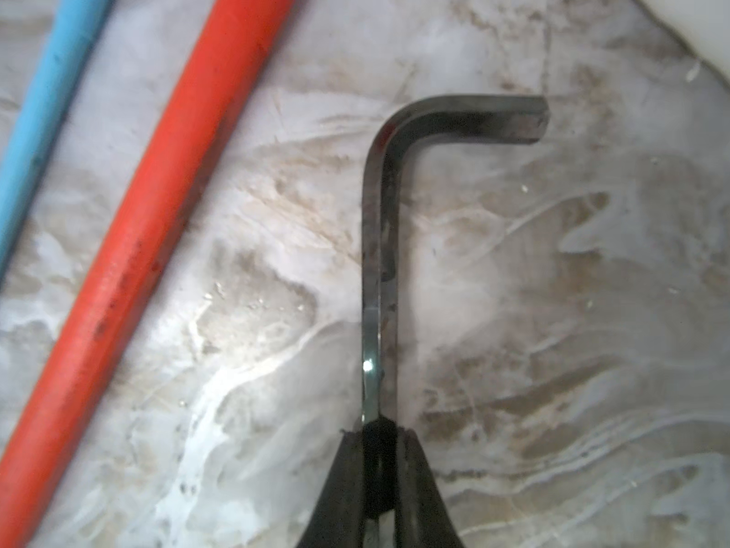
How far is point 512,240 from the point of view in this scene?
0.091 metres

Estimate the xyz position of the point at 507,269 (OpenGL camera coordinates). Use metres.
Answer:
(0.044, 0.001, -0.092)

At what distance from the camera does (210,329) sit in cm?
9.4

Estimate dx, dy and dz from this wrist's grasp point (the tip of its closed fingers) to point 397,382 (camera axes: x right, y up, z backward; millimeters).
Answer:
(4, 19, -1)

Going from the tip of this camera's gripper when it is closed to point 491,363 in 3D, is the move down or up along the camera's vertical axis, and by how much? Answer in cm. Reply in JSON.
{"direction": "up", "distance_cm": 2.4}

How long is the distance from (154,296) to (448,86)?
0.102 metres

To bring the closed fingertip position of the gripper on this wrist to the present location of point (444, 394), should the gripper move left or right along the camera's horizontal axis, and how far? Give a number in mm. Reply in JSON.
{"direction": "right", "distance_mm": 20}

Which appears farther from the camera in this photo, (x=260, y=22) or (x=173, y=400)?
(x=173, y=400)

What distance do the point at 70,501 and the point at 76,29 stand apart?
126mm

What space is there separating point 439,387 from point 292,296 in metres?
0.053

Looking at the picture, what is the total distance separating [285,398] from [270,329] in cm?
2.1

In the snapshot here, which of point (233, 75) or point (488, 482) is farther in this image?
point (488, 482)

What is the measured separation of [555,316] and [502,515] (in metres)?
0.065

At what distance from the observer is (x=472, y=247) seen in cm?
9.2

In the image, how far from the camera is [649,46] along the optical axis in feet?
0.279

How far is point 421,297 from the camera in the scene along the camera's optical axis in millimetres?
93

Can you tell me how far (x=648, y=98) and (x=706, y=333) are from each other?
0.239 feet

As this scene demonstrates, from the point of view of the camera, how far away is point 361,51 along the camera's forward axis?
0.085 m

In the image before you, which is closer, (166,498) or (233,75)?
(233,75)

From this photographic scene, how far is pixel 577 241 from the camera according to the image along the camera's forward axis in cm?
9.1

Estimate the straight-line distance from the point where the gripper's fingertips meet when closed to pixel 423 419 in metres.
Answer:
0.015

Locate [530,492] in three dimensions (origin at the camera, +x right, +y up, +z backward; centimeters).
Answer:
(5.6, -6.8, -10.1)

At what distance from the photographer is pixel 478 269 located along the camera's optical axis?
0.092 m

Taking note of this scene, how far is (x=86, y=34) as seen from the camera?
8.3 cm

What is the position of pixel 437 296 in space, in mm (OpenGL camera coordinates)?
(22, -6, -93)
